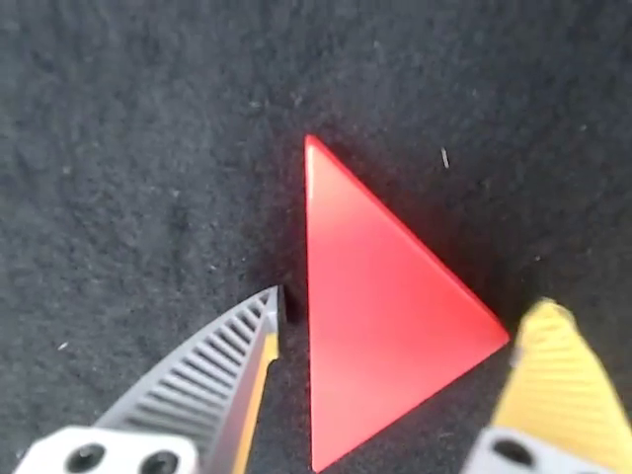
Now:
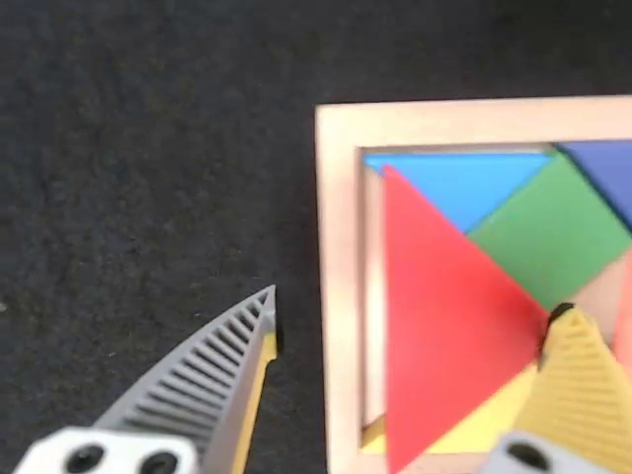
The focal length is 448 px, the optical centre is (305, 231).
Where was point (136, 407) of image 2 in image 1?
on the gripper
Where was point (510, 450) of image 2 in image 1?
on the gripper
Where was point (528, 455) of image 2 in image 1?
on the gripper
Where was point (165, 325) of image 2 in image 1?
[618, 217]
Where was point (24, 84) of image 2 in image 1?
out of view
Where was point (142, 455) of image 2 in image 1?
on the gripper
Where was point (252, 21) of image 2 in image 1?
out of view
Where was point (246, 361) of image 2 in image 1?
on the gripper
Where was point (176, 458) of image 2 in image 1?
on the gripper
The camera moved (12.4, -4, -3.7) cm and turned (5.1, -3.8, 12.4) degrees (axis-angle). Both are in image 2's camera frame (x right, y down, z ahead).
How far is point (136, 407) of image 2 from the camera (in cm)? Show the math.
Same point in image 1: it moves with the camera, so can't triangulate
Estimated depth: about 8.3 cm
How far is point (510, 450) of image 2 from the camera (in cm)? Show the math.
Same point in image 1: it moves with the camera, so can't triangulate
Estimated depth: about 7.2 cm
